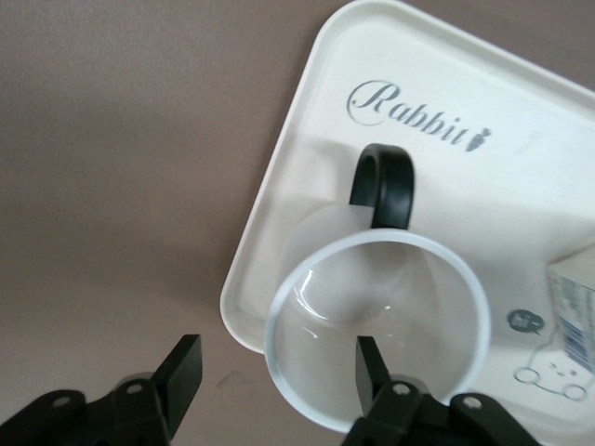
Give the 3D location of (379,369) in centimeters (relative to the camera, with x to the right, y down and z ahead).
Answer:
(2.8, 5.0, 12.7)

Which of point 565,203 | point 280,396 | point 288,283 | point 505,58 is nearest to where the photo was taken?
point 288,283

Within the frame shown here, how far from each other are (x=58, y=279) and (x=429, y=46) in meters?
0.268

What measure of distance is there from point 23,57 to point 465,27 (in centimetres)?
24.7

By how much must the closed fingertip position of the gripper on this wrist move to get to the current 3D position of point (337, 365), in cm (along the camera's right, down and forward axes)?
(3.1, 1.5, 3.6)

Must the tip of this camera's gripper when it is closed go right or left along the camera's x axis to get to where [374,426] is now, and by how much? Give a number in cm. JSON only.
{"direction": "right", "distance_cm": 2.8}

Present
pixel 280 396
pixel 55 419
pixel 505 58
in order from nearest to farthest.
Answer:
pixel 55 419, pixel 505 58, pixel 280 396

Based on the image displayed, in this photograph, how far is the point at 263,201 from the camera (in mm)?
216

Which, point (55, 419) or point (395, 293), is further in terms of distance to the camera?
point (395, 293)

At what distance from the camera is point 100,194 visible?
8.61 inches

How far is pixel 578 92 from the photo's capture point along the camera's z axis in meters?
0.206

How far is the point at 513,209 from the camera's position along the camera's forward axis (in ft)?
0.736

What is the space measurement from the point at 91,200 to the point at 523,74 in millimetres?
266

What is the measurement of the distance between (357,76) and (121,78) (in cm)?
13.4

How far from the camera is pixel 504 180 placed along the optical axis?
0.219 m

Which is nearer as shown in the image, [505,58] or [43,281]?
[505,58]

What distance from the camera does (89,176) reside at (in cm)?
21.6

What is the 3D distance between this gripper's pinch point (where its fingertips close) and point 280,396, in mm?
111

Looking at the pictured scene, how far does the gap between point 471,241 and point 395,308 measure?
65mm

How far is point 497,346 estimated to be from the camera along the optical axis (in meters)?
0.250

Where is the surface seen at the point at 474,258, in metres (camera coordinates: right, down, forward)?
(0.113, 0.021, 0.232)

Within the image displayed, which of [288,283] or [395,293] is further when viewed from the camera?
[395,293]

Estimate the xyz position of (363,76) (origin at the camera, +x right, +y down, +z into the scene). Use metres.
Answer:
(0.036, -0.085, 0.202)

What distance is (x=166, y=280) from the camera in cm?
23.4

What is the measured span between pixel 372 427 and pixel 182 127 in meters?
0.184

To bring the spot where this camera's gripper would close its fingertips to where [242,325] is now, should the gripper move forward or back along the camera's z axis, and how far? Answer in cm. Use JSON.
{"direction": "forward", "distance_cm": 7.1}

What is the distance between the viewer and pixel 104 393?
254 mm
